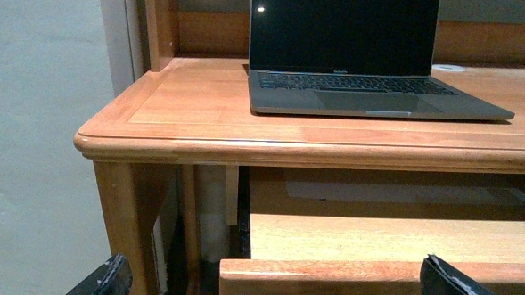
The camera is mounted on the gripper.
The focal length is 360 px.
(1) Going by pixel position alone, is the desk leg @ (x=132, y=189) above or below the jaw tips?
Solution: above
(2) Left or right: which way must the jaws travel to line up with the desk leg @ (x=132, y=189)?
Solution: left
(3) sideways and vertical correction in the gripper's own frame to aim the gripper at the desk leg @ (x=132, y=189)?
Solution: left: 127 mm, down: 112 mm
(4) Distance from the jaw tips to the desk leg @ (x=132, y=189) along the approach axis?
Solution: 249 mm
